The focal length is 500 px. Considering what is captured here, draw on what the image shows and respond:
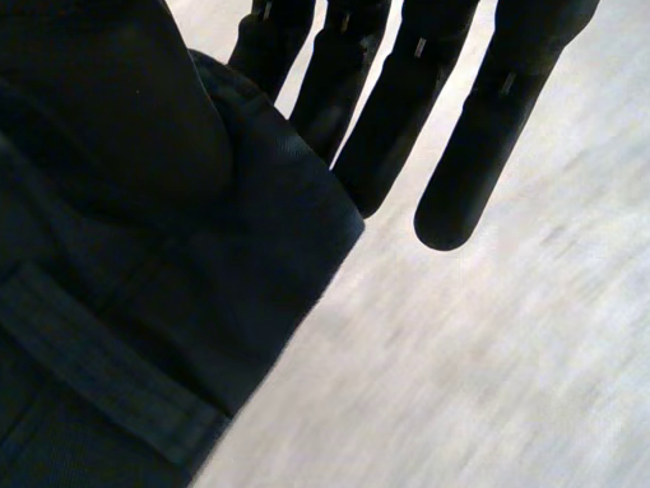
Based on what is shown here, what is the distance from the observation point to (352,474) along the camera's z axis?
533 millimetres

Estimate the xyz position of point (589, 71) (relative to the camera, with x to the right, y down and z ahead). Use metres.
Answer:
(0.412, -0.270, 0.804)

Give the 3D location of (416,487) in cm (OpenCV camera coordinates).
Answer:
(9.6, 25.8, 54.3)

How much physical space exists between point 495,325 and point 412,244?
0.14 meters

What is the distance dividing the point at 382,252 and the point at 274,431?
0.797 ft

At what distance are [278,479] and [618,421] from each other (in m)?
0.41

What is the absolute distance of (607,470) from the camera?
1.946 feet

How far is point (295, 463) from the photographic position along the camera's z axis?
0.52 meters

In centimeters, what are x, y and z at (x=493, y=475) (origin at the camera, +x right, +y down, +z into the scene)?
(18.4, 25.3, 56.4)

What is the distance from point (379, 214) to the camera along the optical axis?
64.1 centimetres

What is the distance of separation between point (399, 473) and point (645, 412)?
318 mm

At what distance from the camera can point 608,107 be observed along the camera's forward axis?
30.98 inches

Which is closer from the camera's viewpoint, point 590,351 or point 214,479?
point 214,479

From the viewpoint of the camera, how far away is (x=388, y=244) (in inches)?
24.78

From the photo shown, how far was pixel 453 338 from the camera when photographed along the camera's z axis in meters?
0.61

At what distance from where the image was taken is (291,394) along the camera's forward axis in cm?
54.6

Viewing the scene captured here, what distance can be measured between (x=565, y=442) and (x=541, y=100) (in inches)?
18.71

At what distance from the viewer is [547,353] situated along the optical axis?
0.63 metres

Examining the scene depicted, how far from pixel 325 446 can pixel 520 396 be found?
0.781 ft

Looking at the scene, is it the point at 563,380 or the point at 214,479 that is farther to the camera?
the point at 563,380
